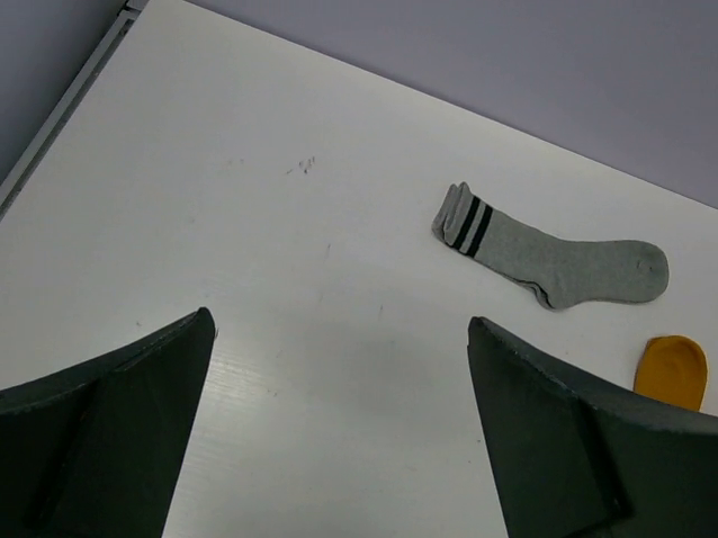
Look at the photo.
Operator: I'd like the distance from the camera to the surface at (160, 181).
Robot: 0.46 m
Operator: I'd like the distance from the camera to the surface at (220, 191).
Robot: 0.47 m
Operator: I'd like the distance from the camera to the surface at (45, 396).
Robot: 0.08 m
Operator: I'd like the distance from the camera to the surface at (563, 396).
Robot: 0.08 m
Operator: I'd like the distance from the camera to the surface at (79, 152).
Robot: 0.45 m
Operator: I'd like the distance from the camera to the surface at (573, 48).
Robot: 0.50 m
